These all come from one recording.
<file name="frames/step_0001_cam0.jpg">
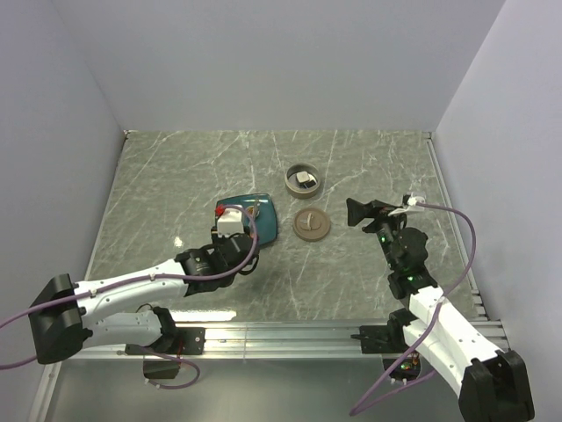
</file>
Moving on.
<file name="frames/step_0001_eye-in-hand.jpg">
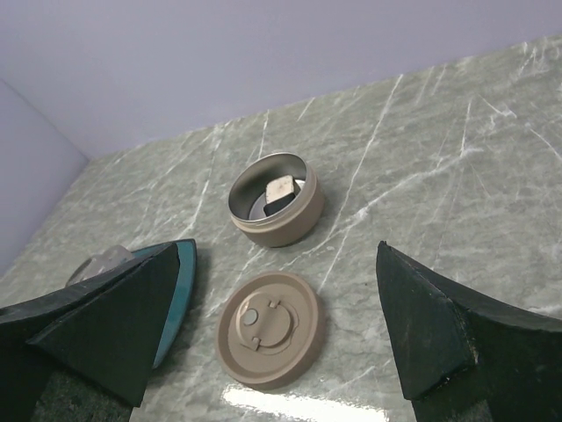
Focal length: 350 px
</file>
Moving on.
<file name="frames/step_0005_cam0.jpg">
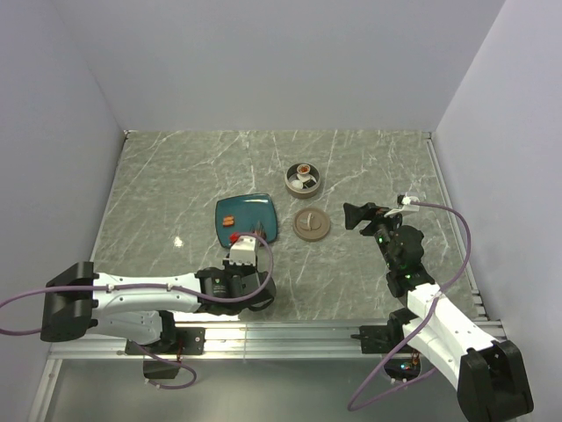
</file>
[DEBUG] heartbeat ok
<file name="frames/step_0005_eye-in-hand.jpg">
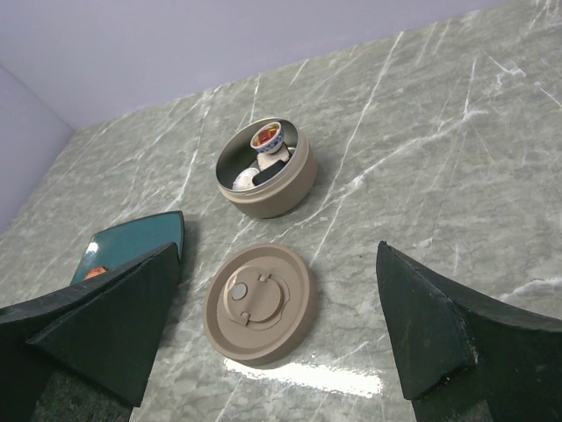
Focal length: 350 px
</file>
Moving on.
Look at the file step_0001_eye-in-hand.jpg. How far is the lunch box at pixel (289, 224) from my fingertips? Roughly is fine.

23 cm.

